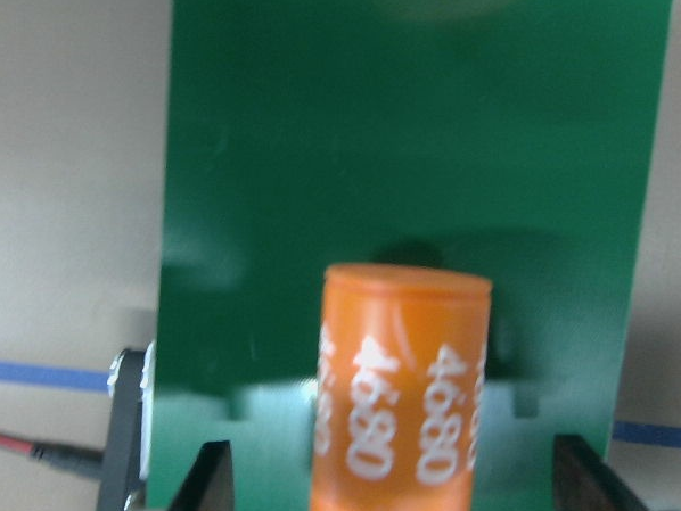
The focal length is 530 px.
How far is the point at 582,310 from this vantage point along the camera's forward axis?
16.4 cm

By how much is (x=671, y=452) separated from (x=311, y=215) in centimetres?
21.2

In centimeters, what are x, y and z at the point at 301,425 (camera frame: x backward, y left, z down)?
(-17.3, 1.3, 5.6)

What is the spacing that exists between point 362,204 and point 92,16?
0.161 m

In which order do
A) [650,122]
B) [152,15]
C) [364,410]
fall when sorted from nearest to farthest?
[364,410]
[650,122]
[152,15]

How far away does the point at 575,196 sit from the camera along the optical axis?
0.162 metres

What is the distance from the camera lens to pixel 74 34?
0.234 meters

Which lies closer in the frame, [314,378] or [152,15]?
[314,378]

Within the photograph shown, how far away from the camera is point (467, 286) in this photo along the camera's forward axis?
0.460 ft

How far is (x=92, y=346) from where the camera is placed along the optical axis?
248 millimetres

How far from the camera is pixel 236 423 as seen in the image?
17.3 centimetres

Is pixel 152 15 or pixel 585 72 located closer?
pixel 585 72

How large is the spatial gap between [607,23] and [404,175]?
75 mm

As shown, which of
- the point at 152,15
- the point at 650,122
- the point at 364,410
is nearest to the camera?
the point at 364,410

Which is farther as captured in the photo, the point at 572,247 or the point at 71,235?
the point at 71,235

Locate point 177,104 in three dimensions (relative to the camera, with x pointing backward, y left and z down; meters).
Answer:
(-0.164, 0.050, -0.047)

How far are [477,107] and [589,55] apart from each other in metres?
0.036

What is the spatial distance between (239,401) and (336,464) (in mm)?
48

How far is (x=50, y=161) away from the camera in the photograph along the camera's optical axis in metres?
0.240

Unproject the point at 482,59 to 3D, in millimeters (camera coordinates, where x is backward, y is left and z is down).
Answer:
(-160, -43, -59)

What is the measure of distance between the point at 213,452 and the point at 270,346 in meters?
0.041

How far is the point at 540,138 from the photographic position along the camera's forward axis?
0.527ft

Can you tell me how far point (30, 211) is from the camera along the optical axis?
0.242 metres
